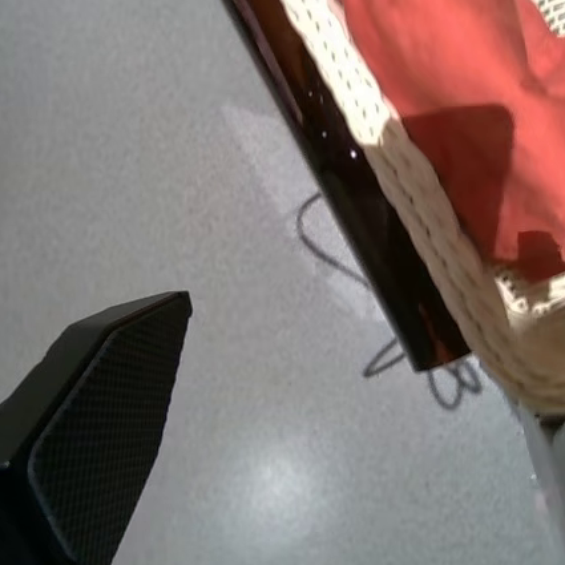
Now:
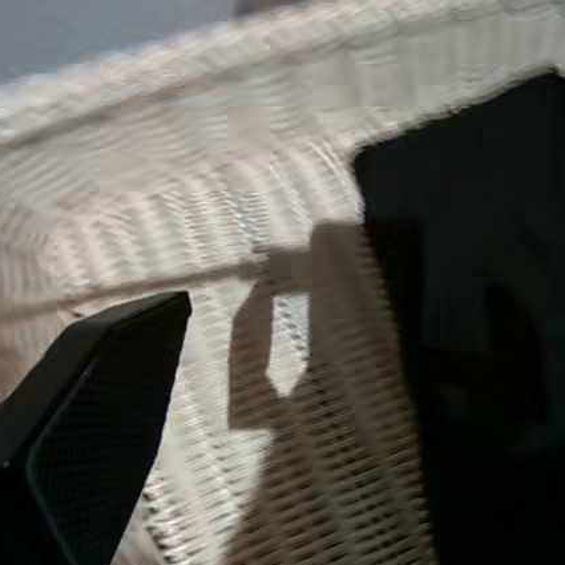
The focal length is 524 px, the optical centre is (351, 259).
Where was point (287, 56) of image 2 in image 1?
out of view
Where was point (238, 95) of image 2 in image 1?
out of view
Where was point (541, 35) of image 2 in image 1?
out of view
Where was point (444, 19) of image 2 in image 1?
out of view
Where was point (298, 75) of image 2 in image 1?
out of view
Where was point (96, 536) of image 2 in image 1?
on the gripper
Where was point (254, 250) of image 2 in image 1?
out of view
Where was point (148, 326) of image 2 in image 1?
on the gripper
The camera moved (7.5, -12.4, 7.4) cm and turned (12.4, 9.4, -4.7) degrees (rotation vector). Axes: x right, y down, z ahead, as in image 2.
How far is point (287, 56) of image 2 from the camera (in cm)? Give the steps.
Same point in image 1: out of view, so can't triangulate
Estimated depth ~ 19.6 cm
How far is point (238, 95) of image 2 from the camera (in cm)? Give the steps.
Same point in image 1: out of view, so can't triangulate
Estimated depth ~ 20.4 cm
